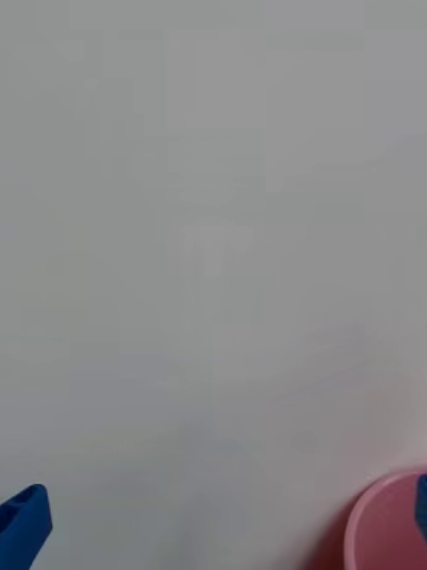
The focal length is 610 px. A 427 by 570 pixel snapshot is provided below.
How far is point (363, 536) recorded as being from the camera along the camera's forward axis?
303mm

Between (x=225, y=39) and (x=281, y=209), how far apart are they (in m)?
0.056

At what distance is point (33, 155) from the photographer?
13.9 cm

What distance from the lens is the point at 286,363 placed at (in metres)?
0.226

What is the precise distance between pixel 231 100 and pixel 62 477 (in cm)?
11.9

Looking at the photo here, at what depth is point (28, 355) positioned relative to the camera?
0.157m

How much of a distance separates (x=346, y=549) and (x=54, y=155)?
0.738 ft

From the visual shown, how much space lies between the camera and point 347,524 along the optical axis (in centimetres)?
28.5

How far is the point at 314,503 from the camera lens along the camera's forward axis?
28.2 centimetres

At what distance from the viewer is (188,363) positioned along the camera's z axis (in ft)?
0.636

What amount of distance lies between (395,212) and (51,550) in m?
0.171

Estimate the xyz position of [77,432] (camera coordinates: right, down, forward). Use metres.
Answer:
(-0.040, 0.044, 0.177)

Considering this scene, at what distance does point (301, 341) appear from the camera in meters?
0.227

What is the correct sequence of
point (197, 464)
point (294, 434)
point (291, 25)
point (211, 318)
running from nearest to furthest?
1. point (291, 25)
2. point (211, 318)
3. point (197, 464)
4. point (294, 434)

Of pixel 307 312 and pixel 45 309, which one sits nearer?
pixel 45 309

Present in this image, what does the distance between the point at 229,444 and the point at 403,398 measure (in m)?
0.117

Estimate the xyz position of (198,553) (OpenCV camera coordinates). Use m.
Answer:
(-0.006, 0.109, 0.239)

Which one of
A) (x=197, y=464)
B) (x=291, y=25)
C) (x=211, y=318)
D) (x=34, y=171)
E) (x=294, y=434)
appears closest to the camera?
(x=34, y=171)

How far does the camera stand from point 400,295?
0.258 m

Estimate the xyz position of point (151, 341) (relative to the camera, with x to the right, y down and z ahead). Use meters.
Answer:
(-0.018, 0.017, 0.181)

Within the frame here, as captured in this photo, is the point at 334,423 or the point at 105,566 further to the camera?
the point at 334,423

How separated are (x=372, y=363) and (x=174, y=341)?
0.115 meters
